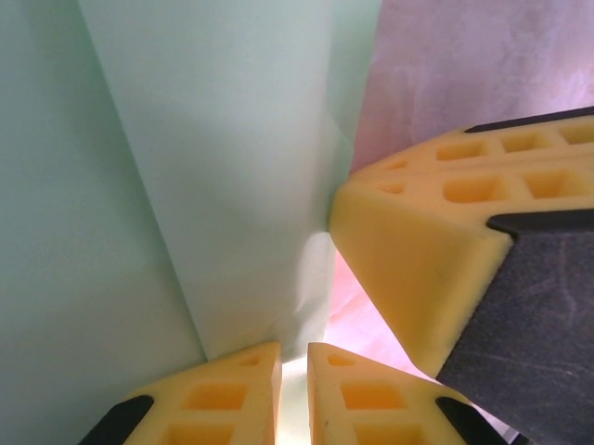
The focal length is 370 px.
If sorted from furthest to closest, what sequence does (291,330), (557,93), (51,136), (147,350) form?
(557,93), (291,330), (147,350), (51,136)

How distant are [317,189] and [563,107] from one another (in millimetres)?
149

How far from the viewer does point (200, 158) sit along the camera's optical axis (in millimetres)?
63

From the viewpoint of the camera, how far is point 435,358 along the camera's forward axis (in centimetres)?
6.5

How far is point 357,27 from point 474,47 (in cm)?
5.0

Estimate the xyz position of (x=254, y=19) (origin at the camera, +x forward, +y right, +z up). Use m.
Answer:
(0.061, -0.006, 0.034)

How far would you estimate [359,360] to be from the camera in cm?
7.8

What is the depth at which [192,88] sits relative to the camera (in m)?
0.058

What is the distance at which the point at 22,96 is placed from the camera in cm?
4.6

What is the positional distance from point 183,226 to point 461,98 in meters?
0.091

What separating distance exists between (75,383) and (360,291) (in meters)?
0.076

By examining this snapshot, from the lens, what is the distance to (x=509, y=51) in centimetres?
11.7

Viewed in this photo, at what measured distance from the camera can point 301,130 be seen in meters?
0.075

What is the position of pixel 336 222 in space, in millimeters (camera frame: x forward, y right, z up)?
(88, 11, 1)

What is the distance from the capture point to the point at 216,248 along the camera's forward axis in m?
0.071

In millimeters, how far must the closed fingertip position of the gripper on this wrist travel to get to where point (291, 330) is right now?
7

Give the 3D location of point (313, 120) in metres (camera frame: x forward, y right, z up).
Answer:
(0.076, 0.005, 0.022)

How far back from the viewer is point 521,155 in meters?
0.072

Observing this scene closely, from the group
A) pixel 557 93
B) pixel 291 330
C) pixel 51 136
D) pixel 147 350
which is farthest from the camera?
pixel 557 93

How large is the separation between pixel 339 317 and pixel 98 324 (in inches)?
2.61

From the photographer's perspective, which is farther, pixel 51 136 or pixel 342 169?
pixel 342 169

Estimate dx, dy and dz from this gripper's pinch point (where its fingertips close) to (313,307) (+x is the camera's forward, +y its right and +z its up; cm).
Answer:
(0.4, 0.5, 1.3)

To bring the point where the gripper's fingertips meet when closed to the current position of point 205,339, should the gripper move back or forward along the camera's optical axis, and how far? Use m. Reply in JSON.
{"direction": "back", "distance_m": 0.017}

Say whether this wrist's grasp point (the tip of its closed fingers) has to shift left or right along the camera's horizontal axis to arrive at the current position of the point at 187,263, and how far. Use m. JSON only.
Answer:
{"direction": "left", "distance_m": 0.020}

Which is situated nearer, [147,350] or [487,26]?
[147,350]

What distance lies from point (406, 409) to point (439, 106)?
8.1 centimetres
